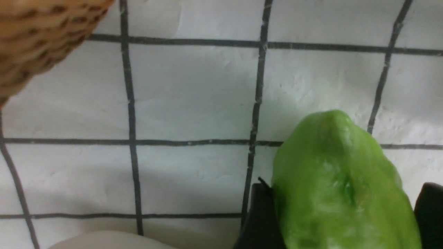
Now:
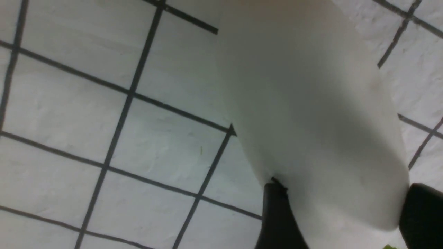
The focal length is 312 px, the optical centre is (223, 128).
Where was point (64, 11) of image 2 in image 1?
out of view
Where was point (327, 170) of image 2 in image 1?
out of view
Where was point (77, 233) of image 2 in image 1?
out of view
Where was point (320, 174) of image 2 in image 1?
out of view
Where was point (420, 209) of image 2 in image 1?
on the gripper
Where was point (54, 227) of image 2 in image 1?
out of view
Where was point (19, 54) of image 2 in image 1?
out of view
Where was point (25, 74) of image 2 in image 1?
out of view
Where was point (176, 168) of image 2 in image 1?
out of view
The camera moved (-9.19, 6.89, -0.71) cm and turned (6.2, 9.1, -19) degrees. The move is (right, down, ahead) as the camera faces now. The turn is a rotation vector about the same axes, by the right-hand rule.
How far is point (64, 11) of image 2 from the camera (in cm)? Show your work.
In image 1: out of view, so can't triangulate
Depth: about 12.3 cm
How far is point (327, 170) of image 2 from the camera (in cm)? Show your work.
In image 1: out of view, so can't triangulate
Depth: about 12.3 cm
